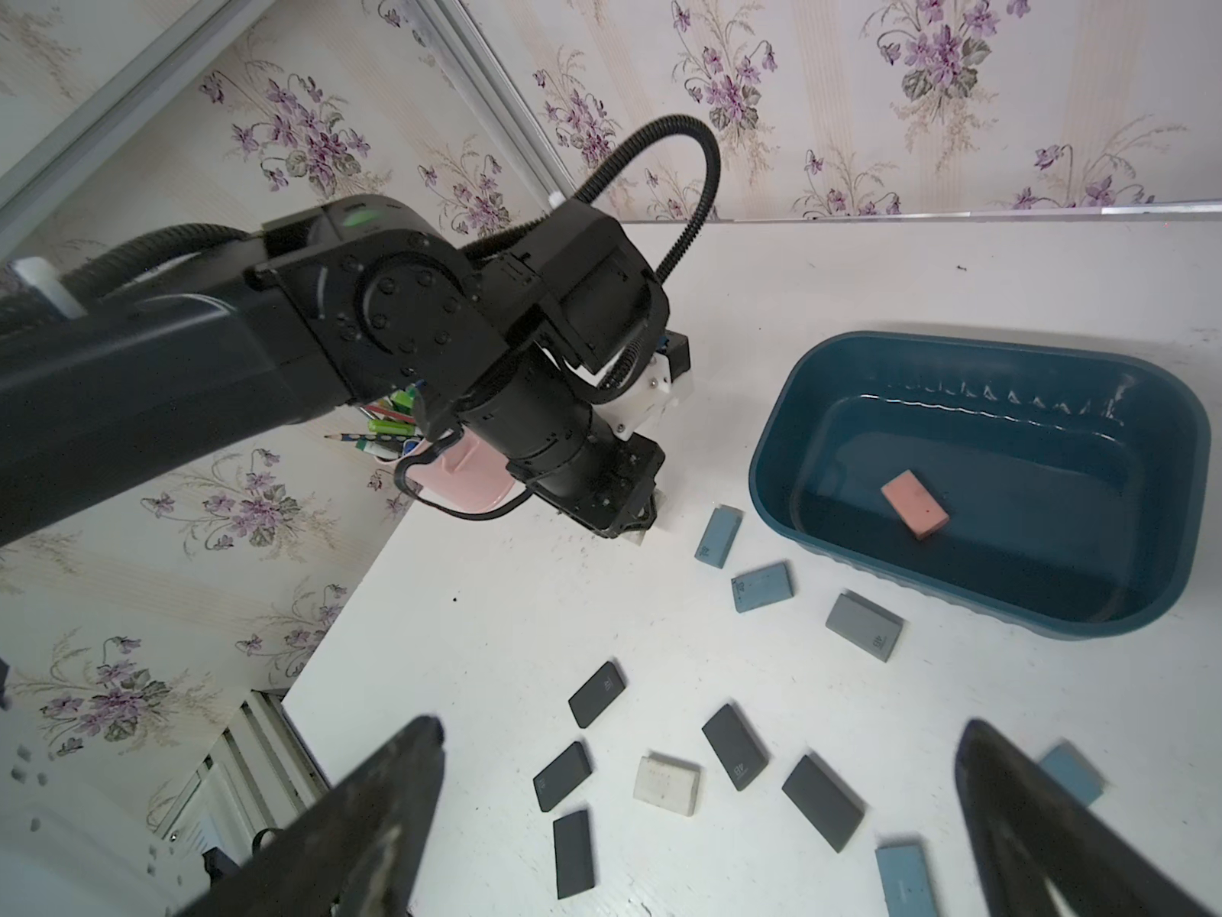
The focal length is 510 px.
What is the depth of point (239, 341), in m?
0.180
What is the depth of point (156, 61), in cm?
43.0
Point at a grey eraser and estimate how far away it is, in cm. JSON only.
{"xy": [869, 625], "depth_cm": 34.9}
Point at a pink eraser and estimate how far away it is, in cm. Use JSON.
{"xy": [910, 498], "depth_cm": 37.3}
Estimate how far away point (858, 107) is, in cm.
49.3
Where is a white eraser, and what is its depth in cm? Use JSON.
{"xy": [665, 788], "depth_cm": 35.8}
